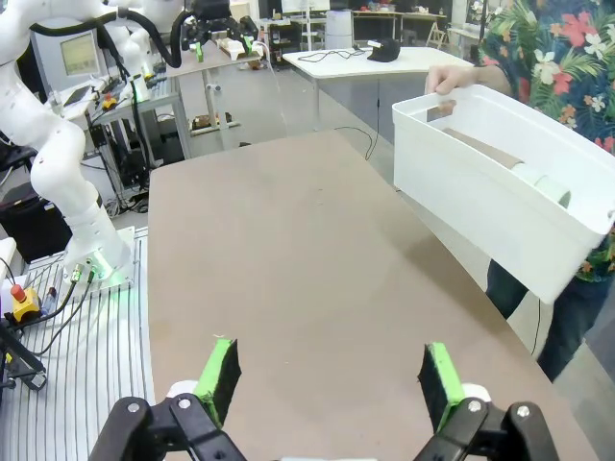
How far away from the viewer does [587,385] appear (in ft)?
3.81

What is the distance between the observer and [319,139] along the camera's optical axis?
3.444ft

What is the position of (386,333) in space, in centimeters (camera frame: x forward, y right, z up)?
(54.4, 13.1, -14.9)

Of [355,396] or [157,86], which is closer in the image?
[355,396]

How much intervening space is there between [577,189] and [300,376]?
1.844 feet

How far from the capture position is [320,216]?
2.538 feet

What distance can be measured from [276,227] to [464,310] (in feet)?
1.40

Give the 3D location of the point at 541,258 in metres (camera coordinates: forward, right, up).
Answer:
(0.389, 0.316, -0.021)

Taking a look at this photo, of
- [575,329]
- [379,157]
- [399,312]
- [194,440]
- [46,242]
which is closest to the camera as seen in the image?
[194,440]

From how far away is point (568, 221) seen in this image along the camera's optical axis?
0.33 metres

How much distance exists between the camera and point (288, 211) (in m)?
0.79

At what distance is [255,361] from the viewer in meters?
0.52

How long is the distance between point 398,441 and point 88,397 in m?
0.64

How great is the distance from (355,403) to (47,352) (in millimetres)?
761

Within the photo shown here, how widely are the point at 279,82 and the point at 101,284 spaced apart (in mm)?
4244

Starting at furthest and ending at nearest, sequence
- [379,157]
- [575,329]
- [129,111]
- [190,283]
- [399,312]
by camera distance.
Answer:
[379,157] → [129,111] → [575,329] → [190,283] → [399,312]

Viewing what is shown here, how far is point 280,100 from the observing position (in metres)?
3.79

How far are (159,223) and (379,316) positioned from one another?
56.1 centimetres

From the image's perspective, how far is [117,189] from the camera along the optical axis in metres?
2.31

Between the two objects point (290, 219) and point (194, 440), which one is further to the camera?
point (290, 219)

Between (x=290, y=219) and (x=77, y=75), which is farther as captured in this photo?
(x=77, y=75)

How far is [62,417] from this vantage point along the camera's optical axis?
0.55 metres

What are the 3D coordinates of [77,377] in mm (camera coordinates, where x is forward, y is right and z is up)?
(628, -531, -312)
